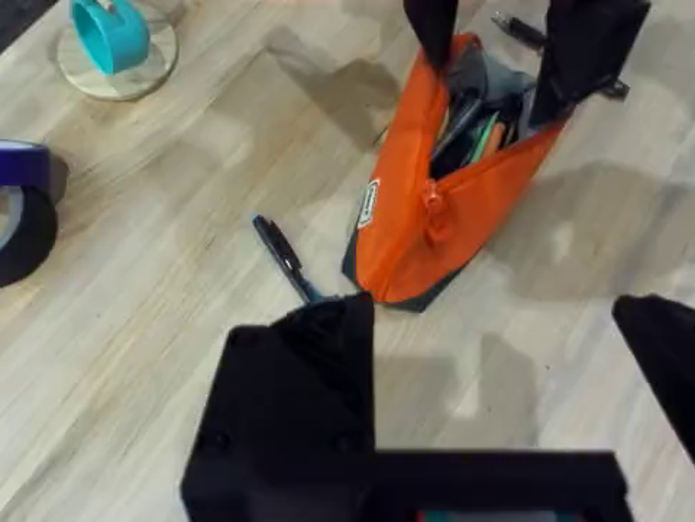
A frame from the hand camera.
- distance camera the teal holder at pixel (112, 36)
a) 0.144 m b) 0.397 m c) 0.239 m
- b
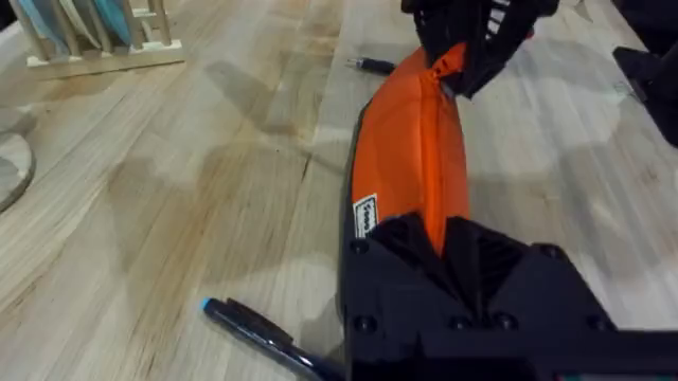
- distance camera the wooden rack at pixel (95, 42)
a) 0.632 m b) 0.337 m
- b
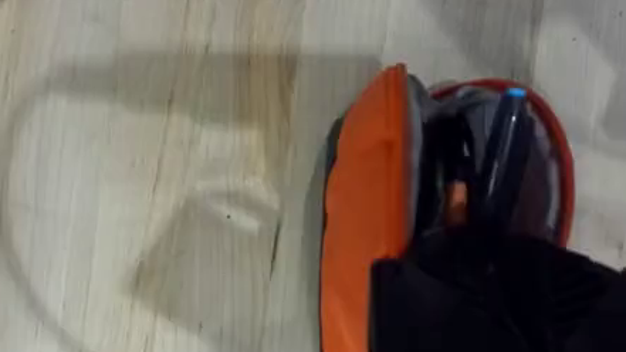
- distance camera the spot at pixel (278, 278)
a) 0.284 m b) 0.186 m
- a
